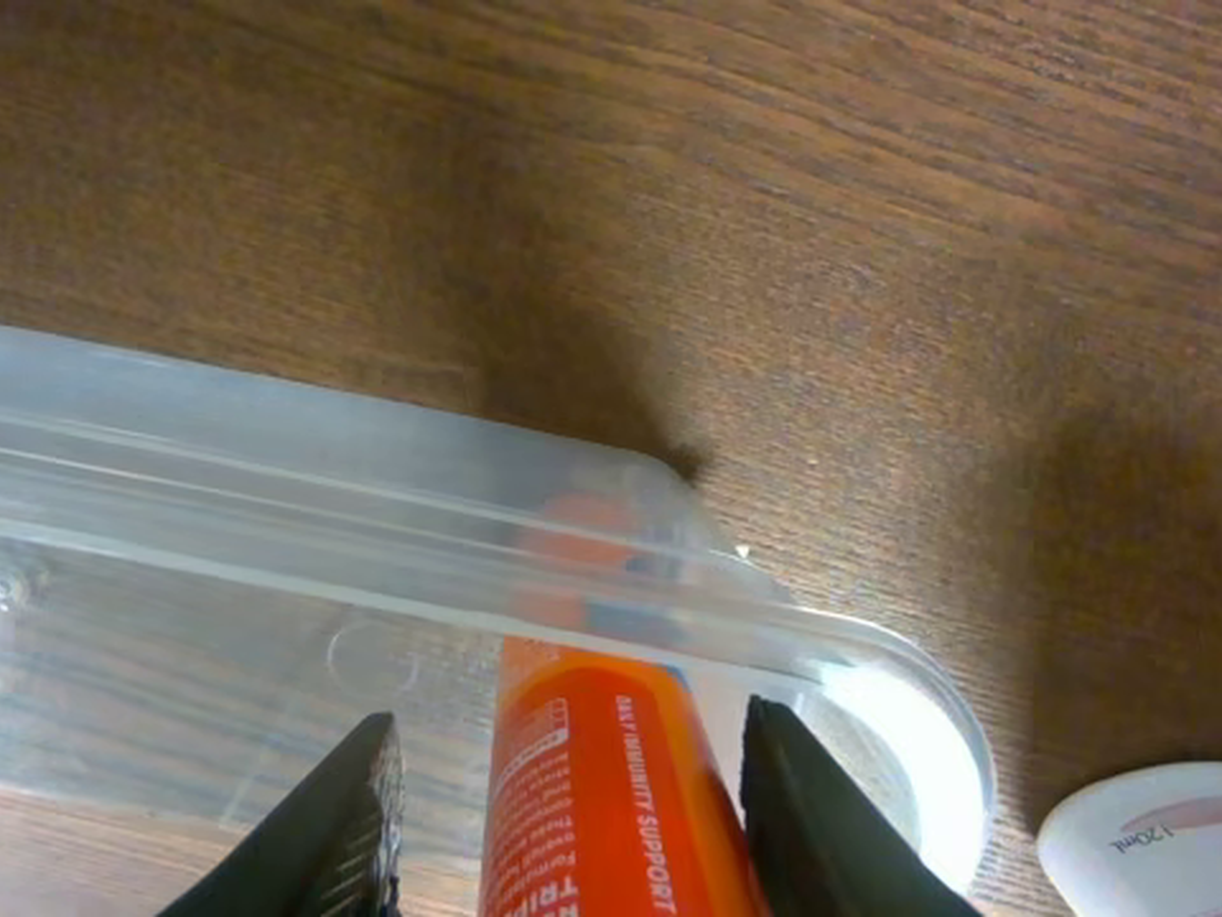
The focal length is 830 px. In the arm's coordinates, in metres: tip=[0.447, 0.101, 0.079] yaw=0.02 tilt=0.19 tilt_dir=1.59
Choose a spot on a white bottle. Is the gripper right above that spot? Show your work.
White bottle: at (1187, 839)
Where the gripper would land: (535, 759)
Gap right in the image ≈ 0.137 m
Gap up in the image ≈ -0.062 m
Image right, in the arm's axes = (cos(yaw), sin(yaw)) = (cos(0.02), sin(0.02)) = (1.000, 0.020)
Image up, in the arm's axes = (-sin(yaw), cos(yaw)) = (-0.020, 1.000)
Move = gap right · image right + gap up · image up = 0.137 · (1.000, 0.020) + (-0.062) · (-0.020, 1.000) = (0.138, -0.059) m
Goal = tip + move = (0.447, 0.101) + (0.138, -0.059) = (0.585, 0.042) m
Length of the move = √(0.138² + (-0.059)²) = 0.150 m
Lined up (within 0.02 m)? 0.150 ≥ 0.02, so no
